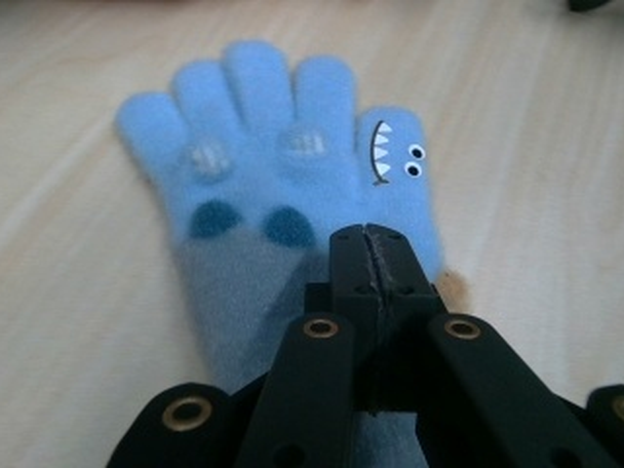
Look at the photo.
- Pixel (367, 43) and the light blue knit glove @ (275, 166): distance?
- 7.3 centimeters.
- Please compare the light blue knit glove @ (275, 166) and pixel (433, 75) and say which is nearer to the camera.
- The light blue knit glove @ (275, 166).
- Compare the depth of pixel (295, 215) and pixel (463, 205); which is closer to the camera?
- Pixel (295, 215).
